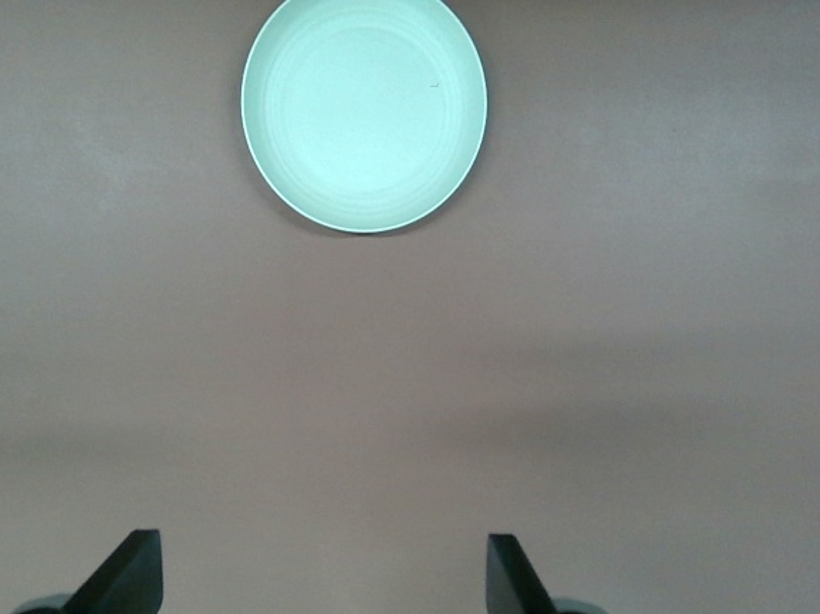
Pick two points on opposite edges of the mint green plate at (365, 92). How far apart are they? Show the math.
Real size: about 22.5 cm
Opposite edges: (243, 116), (485, 116)
Size in the image = 485 - 243 = 242 px
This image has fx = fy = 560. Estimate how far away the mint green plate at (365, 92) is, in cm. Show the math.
Distance = focal length * real size / size in the image = 560 * 22.5 / 242 = 52.1 cm
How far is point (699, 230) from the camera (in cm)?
55.9
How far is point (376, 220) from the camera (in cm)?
53.9
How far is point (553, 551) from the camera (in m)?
0.631
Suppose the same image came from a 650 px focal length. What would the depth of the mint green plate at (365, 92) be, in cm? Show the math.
Distance = focal length * real size / size in the image = 650 * 22.5 / 242 = 60.4 cm
